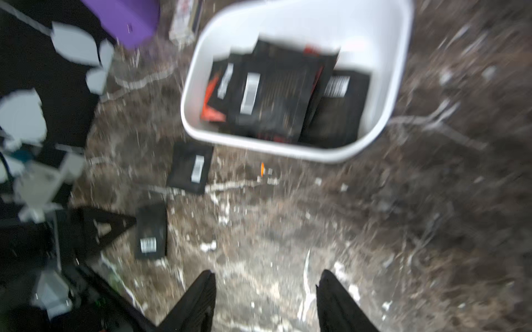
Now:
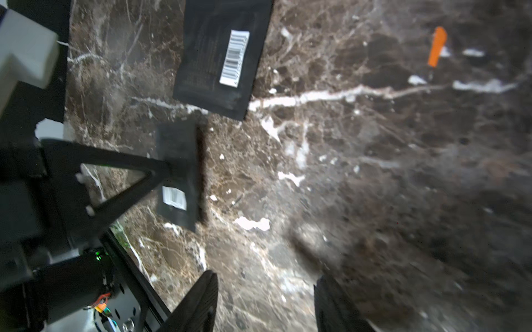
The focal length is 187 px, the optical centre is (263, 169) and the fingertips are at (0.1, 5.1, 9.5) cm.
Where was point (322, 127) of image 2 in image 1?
[233, 197]
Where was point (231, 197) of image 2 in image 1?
[197, 235]
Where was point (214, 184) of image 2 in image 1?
[188, 230]
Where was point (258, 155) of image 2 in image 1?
[210, 212]
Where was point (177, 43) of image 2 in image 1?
[169, 160]
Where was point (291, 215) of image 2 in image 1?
[225, 237]
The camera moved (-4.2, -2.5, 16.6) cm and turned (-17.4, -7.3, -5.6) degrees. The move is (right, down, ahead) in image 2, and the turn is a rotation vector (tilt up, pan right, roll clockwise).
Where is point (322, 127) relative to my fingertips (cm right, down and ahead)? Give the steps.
Same point in image 1: (233, 197)
Lens distortion: small
Without the rotation = (233, 197) rotated by (17.4, 7.3, 5.6) degrees = (257, 138)
Shift in x = 257 − 322 = -65 px
Pixels from centre = 257 − 263 = -6 px
Depth = (focal length × move right − pixels from centre × move ahead) ÷ shift = (187 × (-4.2) − (-6) × 16.6) ÷ (-65) = (-785.4 − (-99.6)) ÷ (-65) = -685.8 ÷ (-65) = 10.6 cm
Right of the camera ≈ 3.4 cm
Down from the camera ≈ -2.2 cm
From the fingertips = (right, down, depth) − fingertips = (3.4, -2.2, 10.6) − (0.1, 5.1, 9.5) = (3.3, -7.3, 1.1) cm
Between the fingers? no
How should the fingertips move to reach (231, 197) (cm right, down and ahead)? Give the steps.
Same point in image 1: (197, 235)
Lens distortion: small, but non-square pixels can throw off triangulation
Estimated depth ≈ 14.7 cm
Right of the camera = (x − centre x) × depth ÷ focal length = (231 − 263) × 14.7 ÷ 187 = -2.5 cm
Down from the camera = (y − centre y) × depth ÷ focal length = (197 − 169) × 14.7 ÷ 187 = 2.2 cm
From the fingertips = (right, down, depth) − fingertips = (-2.5, 2.2, 14.7) − (0.1, 5.1, 9.5) = (-2.6, -2.9, 5.2) cm
Between the fingers? no
